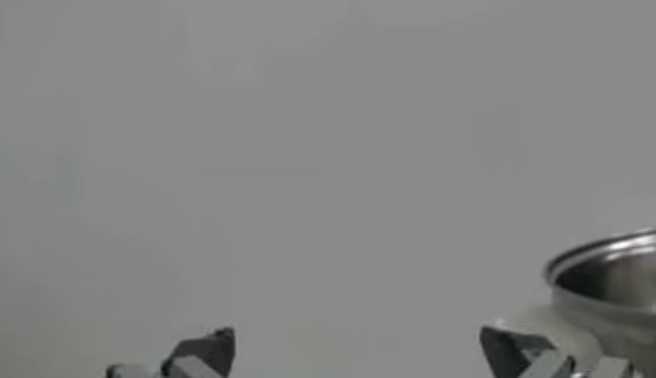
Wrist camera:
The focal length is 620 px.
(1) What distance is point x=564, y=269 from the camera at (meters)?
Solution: ~0.44 meters
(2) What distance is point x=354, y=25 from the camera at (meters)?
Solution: ~0.68 meters
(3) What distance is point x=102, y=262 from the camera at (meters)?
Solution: ~0.74 meters
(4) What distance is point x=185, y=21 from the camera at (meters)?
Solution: ~0.70 meters
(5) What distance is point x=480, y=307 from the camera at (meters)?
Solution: ~0.69 meters
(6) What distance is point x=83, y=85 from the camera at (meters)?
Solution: ~0.72 meters
